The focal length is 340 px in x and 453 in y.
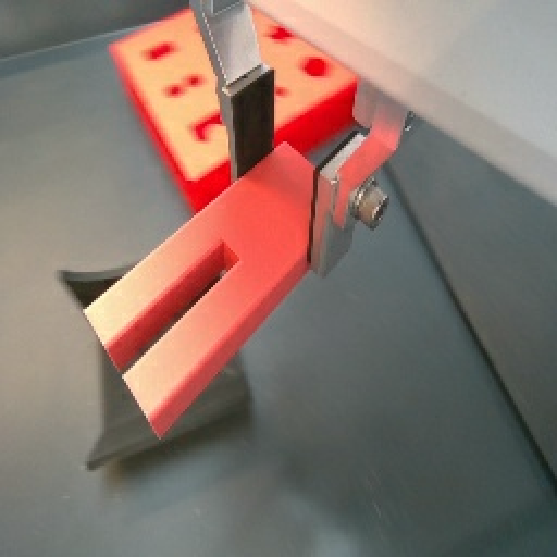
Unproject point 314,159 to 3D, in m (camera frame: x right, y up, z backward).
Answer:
(0.050, 0.107, -0.406)

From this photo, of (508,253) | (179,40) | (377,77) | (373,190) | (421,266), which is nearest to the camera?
(377,77)

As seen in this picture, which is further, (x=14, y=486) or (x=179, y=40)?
(x=179, y=40)

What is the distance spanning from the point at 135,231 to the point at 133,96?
159mm

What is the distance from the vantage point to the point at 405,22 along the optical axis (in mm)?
65

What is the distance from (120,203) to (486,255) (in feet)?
1.236

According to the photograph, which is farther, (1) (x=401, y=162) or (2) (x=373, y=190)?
(1) (x=401, y=162)

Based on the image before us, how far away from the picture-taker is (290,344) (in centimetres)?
30.8

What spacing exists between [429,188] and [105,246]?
1.125 feet

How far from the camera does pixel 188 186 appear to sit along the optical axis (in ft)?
1.131

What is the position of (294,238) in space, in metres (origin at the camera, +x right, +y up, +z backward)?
(0.009, 0.012, -0.138)

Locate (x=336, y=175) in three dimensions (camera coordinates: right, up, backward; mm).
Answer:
(21, 25, -110)

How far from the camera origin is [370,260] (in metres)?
0.344

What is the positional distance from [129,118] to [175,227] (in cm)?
16.6

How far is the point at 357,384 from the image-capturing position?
291mm

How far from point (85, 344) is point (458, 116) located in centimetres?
33.0

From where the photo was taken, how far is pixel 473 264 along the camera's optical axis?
12.12 inches

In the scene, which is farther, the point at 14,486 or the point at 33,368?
the point at 33,368

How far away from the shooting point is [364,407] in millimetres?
282

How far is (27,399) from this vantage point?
0.954 feet

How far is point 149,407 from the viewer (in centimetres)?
10.6

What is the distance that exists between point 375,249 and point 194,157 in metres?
0.196

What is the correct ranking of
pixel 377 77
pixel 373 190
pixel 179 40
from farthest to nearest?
pixel 179 40 > pixel 373 190 > pixel 377 77
